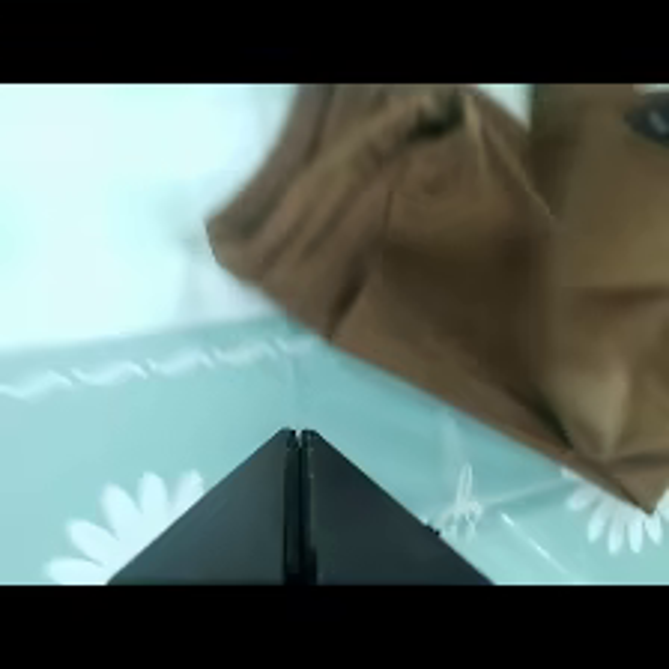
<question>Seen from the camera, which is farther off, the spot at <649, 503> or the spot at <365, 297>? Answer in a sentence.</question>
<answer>I think the spot at <649, 503>.</answer>
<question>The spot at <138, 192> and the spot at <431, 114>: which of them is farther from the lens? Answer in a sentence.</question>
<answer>It would be the spot at <431, 114>.</answer>
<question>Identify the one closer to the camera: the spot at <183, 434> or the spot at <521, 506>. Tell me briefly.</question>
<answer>The spot at <183, 434>, it seems.</answer>
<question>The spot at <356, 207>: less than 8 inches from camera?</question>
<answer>No</answer>
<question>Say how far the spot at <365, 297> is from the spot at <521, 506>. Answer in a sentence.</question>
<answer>That's roughly 6.4 inches.</answer>
